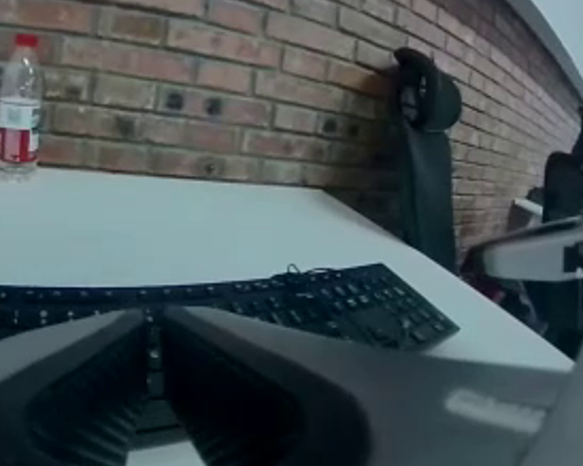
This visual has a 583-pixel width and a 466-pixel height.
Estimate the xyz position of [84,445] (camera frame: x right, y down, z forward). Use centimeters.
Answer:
(-4.6, 5.8, 6.7)

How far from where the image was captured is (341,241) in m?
0.548

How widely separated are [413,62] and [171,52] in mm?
480

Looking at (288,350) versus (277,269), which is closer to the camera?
(288,350)

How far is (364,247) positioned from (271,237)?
0.530 feet

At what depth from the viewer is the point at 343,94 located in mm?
717

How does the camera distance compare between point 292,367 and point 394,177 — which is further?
point 394,177

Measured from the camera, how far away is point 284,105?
0.640m

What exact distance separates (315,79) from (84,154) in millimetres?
494

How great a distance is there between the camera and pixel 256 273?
0.384 meters

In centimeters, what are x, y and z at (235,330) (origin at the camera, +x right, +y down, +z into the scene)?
(-1.5, 2.8, 9.3)

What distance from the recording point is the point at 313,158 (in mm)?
746

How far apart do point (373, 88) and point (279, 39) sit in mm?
288

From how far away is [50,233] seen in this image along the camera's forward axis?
29.2cm

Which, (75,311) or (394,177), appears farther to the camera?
(394,177)

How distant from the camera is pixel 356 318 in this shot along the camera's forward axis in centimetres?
33.4

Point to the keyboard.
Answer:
(211, 303)

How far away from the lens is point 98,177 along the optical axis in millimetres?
466
